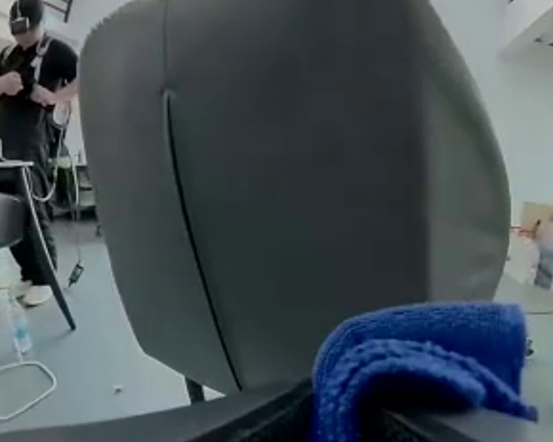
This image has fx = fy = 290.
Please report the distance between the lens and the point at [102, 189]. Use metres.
0.297m
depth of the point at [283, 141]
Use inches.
6.5in
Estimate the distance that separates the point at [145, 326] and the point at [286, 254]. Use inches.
10.8in
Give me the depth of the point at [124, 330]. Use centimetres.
125.2cm
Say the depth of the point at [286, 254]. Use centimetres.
19.0cm
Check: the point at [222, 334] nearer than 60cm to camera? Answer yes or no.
yes
